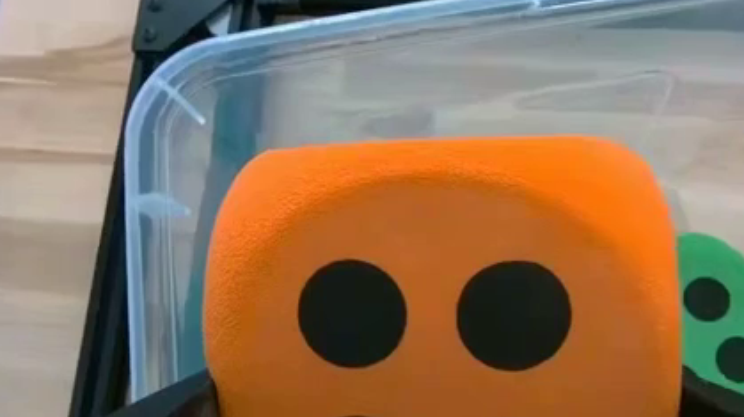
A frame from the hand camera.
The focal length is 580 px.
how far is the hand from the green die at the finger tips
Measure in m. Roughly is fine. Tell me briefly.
0.16 metres away.
